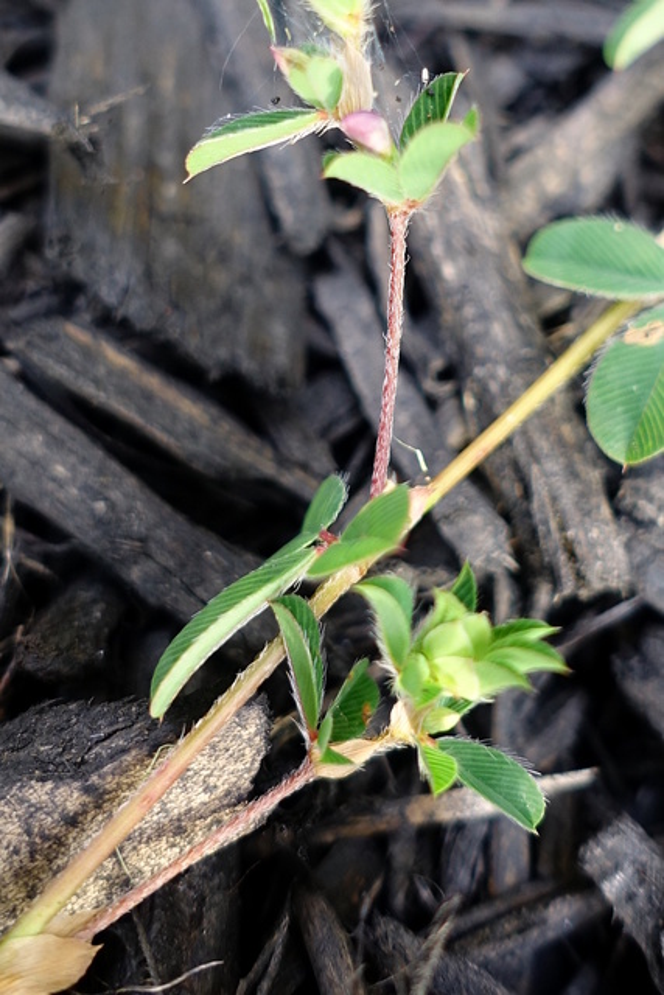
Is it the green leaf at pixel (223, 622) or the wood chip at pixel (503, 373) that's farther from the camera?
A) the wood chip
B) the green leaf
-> A
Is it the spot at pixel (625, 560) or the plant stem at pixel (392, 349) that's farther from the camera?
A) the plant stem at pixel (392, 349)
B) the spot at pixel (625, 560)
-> B
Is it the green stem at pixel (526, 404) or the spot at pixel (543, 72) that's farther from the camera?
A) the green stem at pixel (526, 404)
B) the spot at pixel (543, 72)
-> B
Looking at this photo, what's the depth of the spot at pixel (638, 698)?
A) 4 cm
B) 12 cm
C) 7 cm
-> B
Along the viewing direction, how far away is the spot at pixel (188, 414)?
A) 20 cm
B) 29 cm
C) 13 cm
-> C
